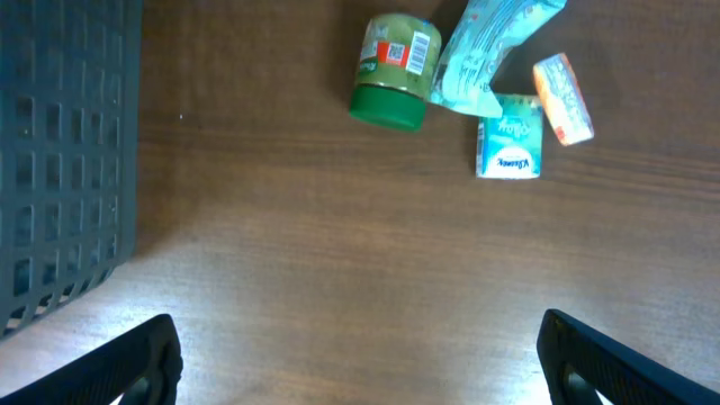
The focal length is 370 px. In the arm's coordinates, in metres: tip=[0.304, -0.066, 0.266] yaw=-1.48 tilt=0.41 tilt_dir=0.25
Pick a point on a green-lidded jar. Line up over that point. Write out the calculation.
Green-lidded jar: pixel (401, 45)
Going straight down, the gripper lands at: (379, 223)
Error right in the image ~ 0.017 m
Error up in the image ~ 0.151 m
Image right, in the arm's axes = (cos(yaw), sin(yaw)) = (cos(-1.48), sin(-1.48)) = (0.091, -0.996)
Image up, in the arm's axes = (-sin(yaw), cos(yaw)) = (0.996, 0.091)
Move = error right * image right + error up * image up = 0.017 * (0.091, -0.996) + 0.151 * (0.996, 0.091) = (0.152, -0.003) m
Goal = tip + move = (0.304, -0.066) + (0.152, -0.003) = (0.456, -0.069) m
Distance to move = sqrt(0.152**2 + (-0.003)**2) = 0.152 m
Lined up before moving (within 0.02 m)? 0.152 >= 0.02, so no
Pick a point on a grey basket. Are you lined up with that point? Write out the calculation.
Grey basket: pixel (69, 38)
Going straight down, the gripper lands at: (379, 223)
Error right in the image ~ -0.230 m
Error up in the image ~ 0.144 m
Image right, in the arm's axes = (cos(yaw), sin(yaw)) = (cos(-1.48), sin(-1.48)) = (0.091, -0.996)
Image up, in the arm's axes = (-sin(yaw), cos(yaw)) = (0.996, 0.091)
Move = error right * image right + error up * image up = -0.230 * (0.091, -0.996) + 0.144 * (0.996, 0.091) = (0.122, 0.242) m
Goal = tip + move = (0.304, -0.066) + (0.122, 0.242) = (0.426, 0.176) m
Distance to move = sqrt(0.122**2 + 0.242**2) = 0.271 m
Lined up (within 0.02 m)? 0.271 >= 0.02, so no
